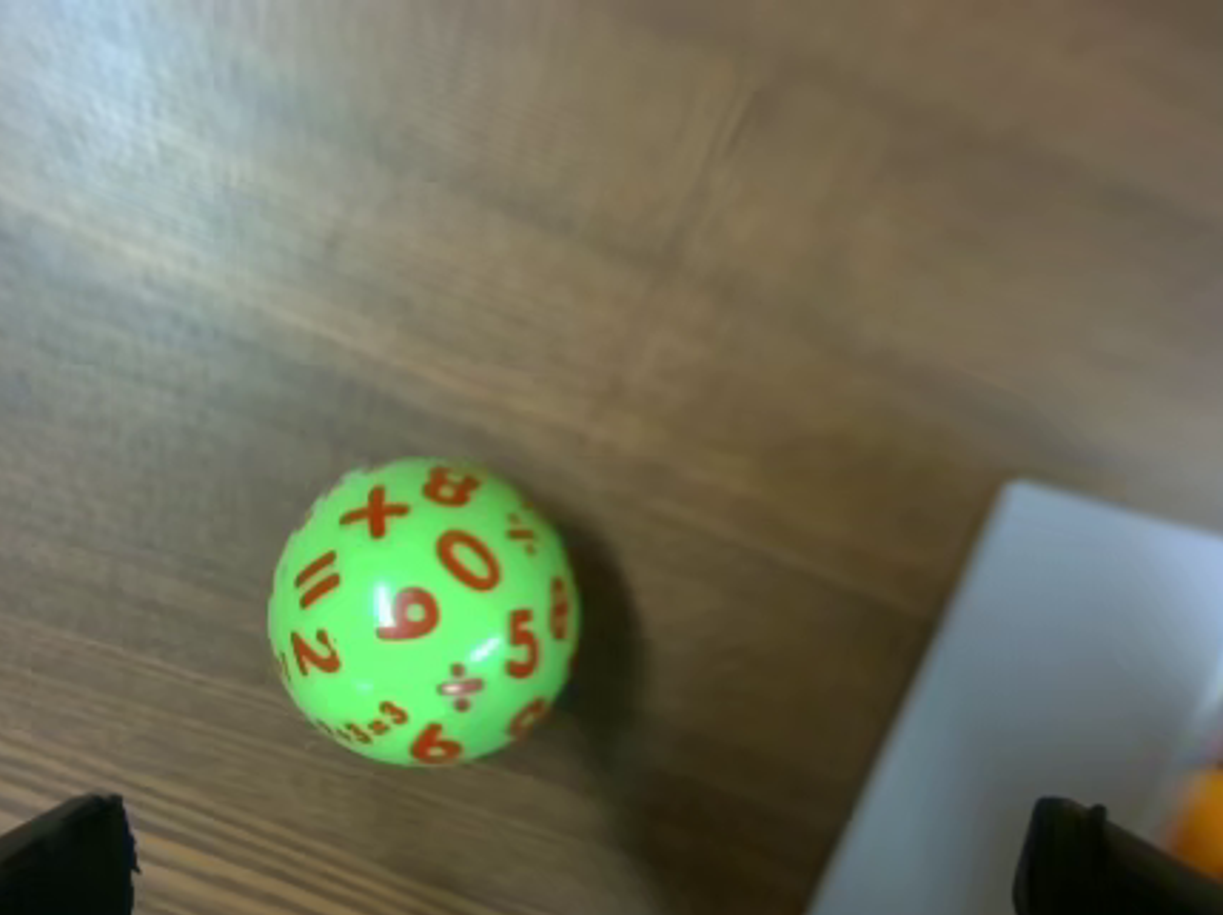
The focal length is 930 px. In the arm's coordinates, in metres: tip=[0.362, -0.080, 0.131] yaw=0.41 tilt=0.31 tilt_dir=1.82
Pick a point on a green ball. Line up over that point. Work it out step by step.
Green ball: pixel (423, 602)
Where the gripper would land: (555, 613)
Gap right in the picture: about -0.025 m
Gap up in the picture: about 0.004 m
Picture right, in the arm's axes = (cos(yaw), sin(yaw)) = (cos(0.41), sin(0.41)) = (0.917, 0.399)
Picture up, in the arm's axes = (-sin(yaw), cos(yaw)) = (-0.399, 0.917)
Move = gap right * picture right + gap up * picture up = -0.025 * (0.917, 0.399) + 0.004 * (-0.399, 0.917) = (-0.025, -0.006) m
Target = tip + move = (0.362, -0.080) + (-0.025, -0.006) = (0.337, -0.086) m
Length of the move = sqrt((-0.025)^2 + (-0.006)^2) = 0.026 m
Already lined up (within 0.02 m)? 0.026 >= 0.02, so no
